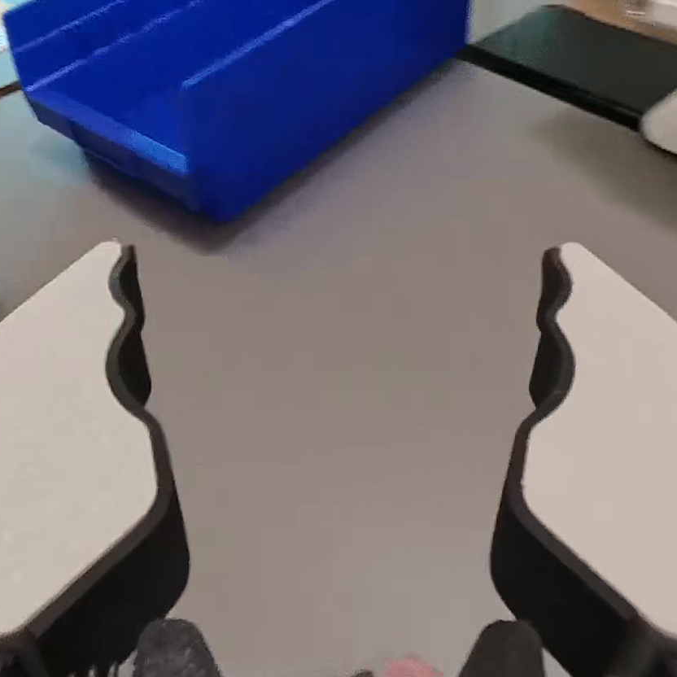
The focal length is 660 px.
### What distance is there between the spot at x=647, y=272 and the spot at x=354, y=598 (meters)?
0.216 m.

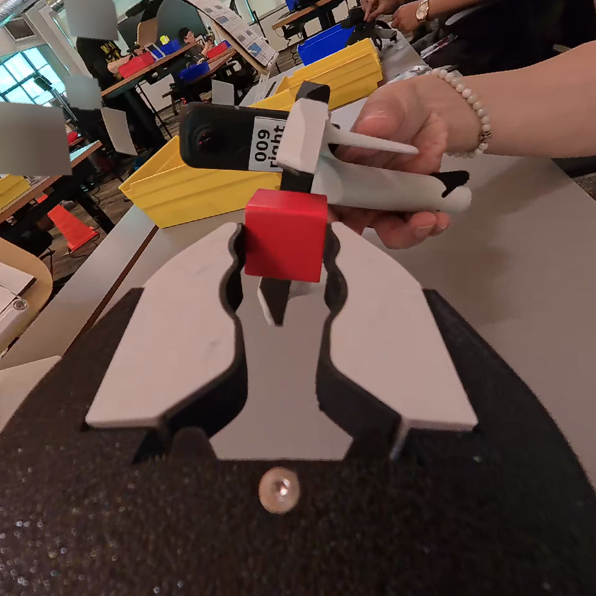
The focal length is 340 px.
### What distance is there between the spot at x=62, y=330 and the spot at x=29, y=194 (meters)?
1.550 m.

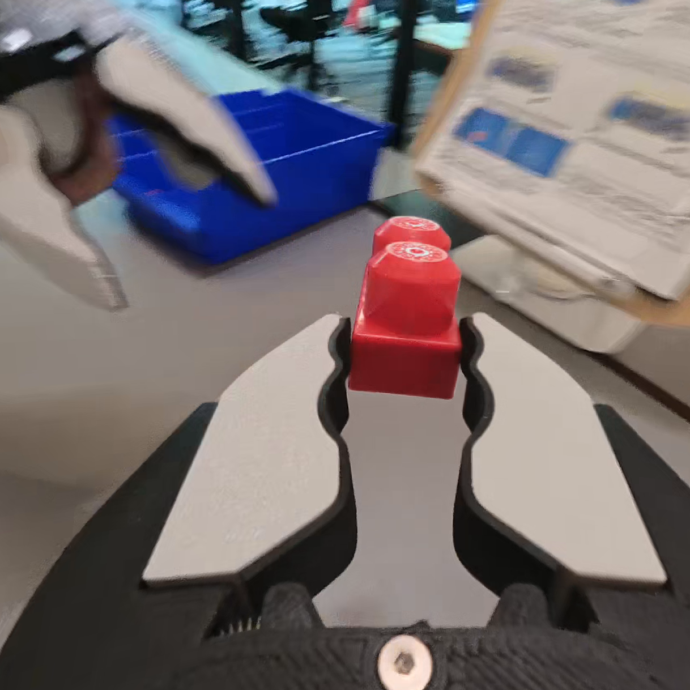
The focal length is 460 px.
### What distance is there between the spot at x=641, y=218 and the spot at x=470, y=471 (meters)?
0.365 m.

